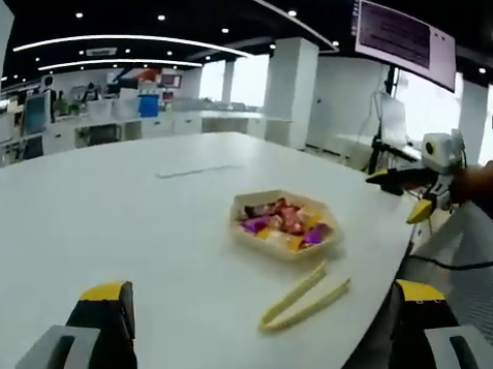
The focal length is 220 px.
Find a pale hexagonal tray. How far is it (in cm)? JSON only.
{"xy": [262, 197], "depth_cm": 46.4}
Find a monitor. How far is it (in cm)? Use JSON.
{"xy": [390, 35], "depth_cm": 68.7}
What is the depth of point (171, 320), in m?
0.194
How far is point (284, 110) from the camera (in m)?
4.358
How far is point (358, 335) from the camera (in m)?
0.193
